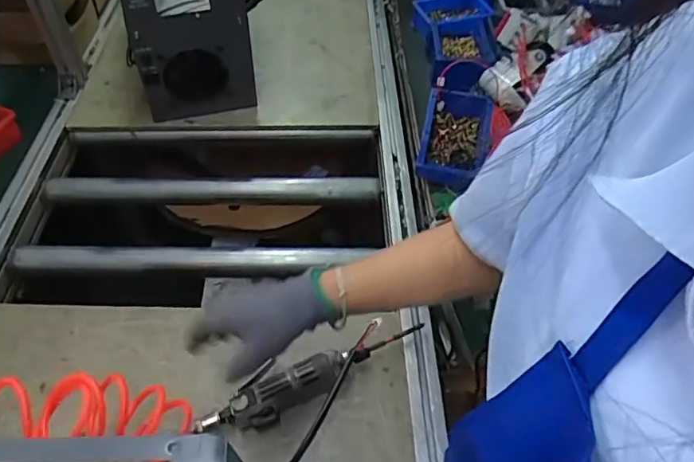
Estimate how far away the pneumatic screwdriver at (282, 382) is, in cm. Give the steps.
Edge pixels: (192, 430), (421, 325)
Physical size parallel to the image plane ≈ 30.6 cm
Size in pixels = √((421 - 192)² + (430 - 325)²) = 252 px
Focal length ≈ 520 px
Depth = focal length · physical size / size in pixels = 520 · 30.6 / 252 = 63.1 cm
